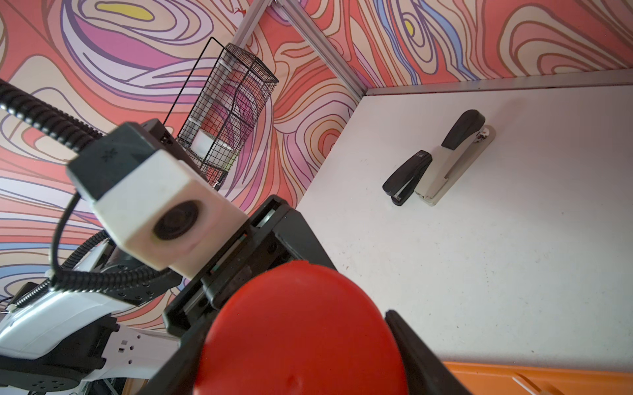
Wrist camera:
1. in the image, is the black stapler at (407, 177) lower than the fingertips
no
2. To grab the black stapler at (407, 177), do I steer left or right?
right
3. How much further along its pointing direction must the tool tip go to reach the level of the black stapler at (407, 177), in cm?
32.3
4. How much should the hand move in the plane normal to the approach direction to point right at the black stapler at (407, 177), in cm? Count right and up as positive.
[18.7, -6.5]
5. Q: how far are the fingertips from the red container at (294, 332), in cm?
2.2
